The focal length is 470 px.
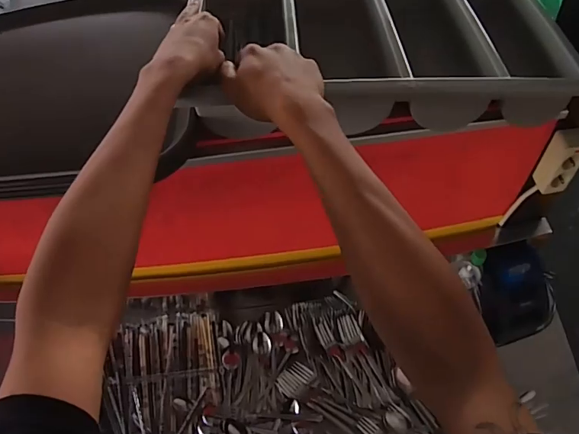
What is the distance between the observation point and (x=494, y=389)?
0.283m

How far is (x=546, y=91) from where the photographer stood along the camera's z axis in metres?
0.464

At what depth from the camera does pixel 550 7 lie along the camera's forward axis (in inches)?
22.75

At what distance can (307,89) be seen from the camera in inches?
15.59

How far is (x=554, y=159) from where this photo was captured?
2.038ft

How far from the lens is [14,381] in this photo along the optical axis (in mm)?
235

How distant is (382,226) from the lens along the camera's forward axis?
1.112 ft

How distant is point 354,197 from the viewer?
35.2 cm

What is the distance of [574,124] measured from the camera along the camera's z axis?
589 millimetres

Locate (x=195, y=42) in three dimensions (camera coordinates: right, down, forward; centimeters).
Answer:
(-9.2, -16.9, 42.7)
